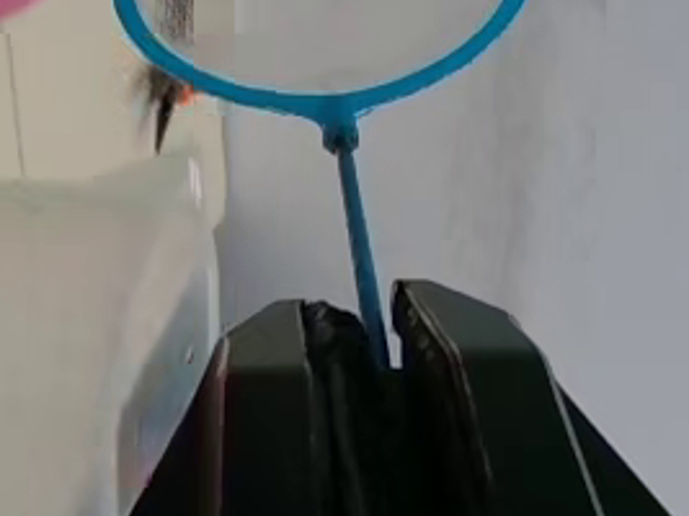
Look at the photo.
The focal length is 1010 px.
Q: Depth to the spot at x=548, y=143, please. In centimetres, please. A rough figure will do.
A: Approximately 82 cm
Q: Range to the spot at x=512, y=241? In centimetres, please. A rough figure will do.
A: Approximately 85 cm
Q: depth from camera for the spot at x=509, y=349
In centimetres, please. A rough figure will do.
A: Approximately 7 cm
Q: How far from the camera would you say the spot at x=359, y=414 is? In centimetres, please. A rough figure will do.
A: Approximately 8 cm
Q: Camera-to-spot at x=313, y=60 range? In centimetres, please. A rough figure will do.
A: Approximately 18 cm
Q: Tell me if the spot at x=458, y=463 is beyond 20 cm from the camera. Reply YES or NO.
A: NO
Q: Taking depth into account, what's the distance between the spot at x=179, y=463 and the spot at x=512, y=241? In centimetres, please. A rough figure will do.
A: Approximately 79 cm
